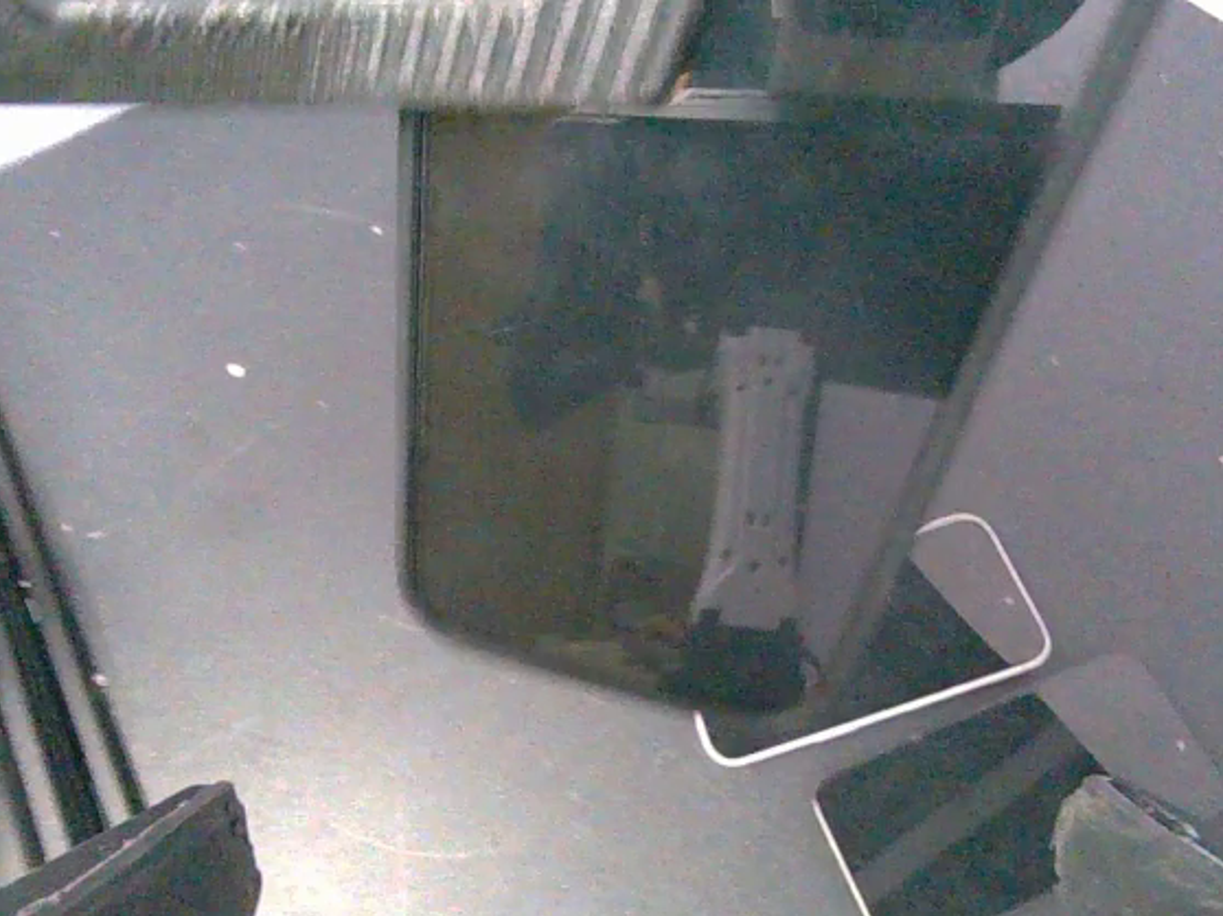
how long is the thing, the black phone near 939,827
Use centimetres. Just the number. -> 10.8
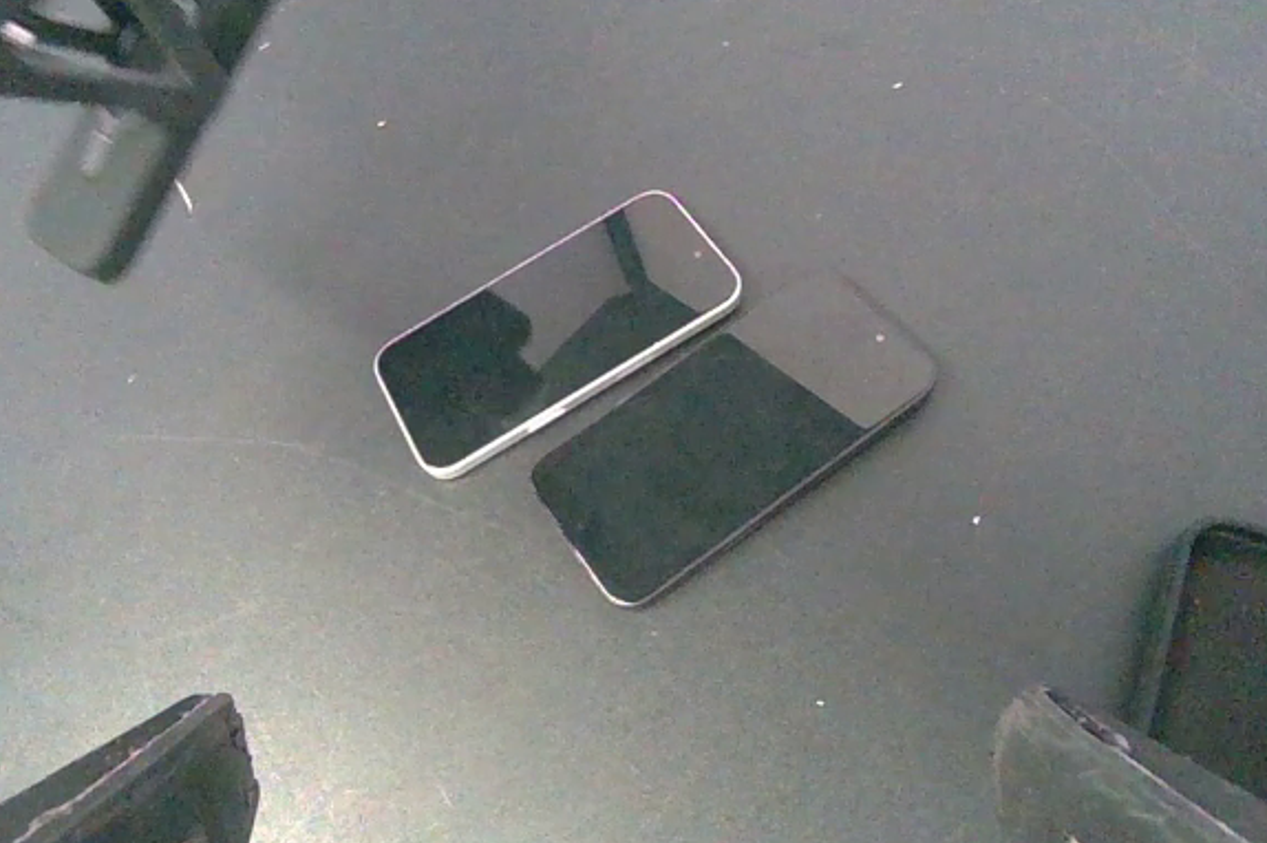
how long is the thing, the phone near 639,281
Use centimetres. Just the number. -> 14.7
